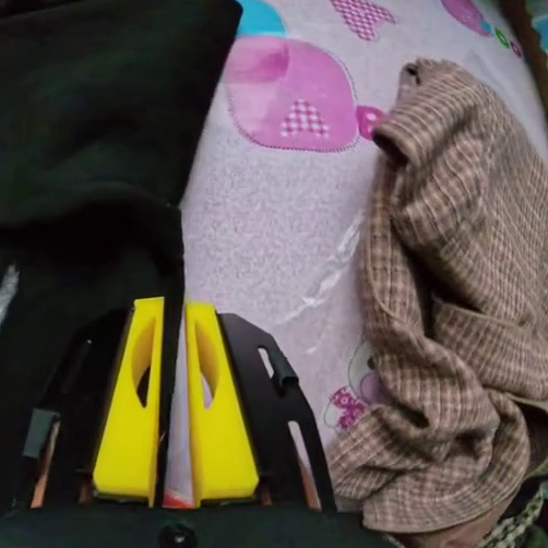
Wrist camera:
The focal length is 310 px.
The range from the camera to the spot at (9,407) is 0.17 m.
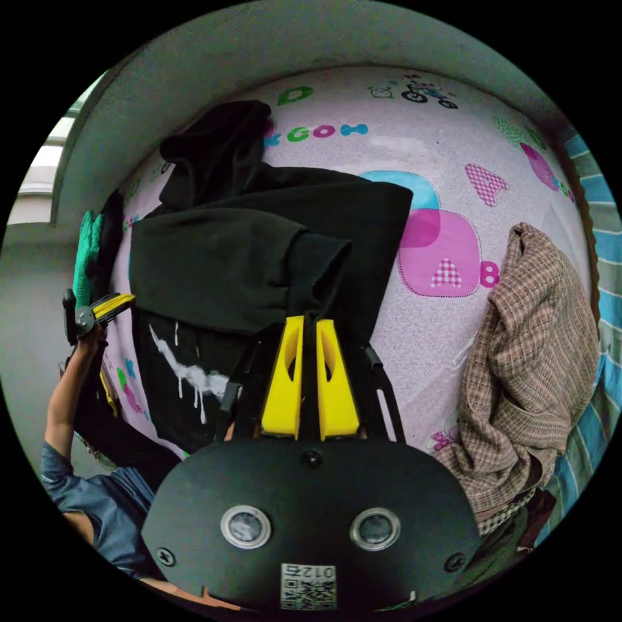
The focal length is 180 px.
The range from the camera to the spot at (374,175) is 0.20 m.
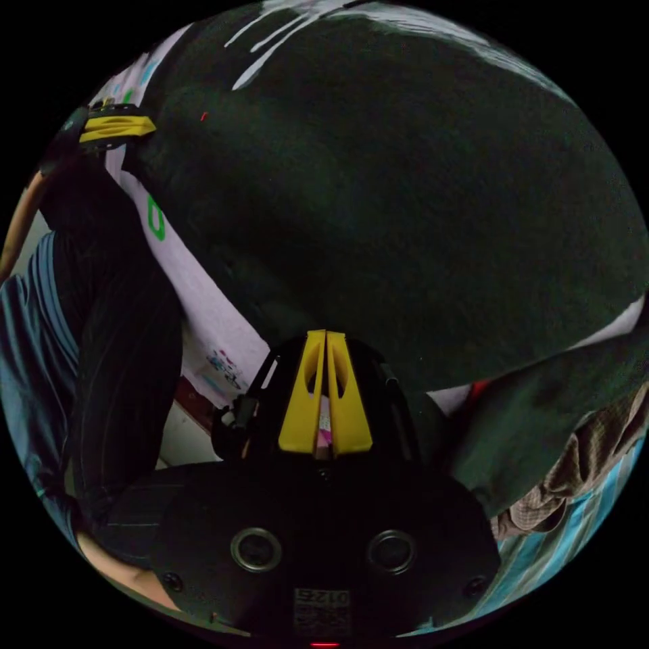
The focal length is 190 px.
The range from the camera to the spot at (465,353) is 0.11 m.
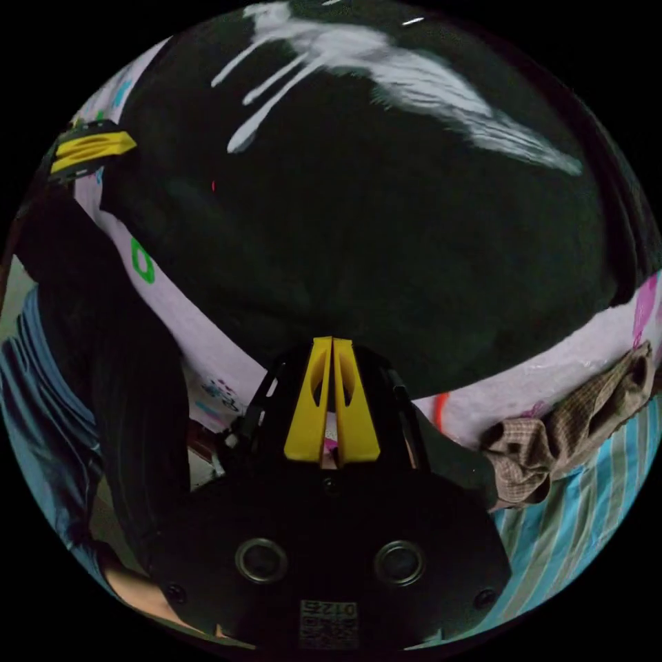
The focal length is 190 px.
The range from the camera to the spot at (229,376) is 0.33 m.
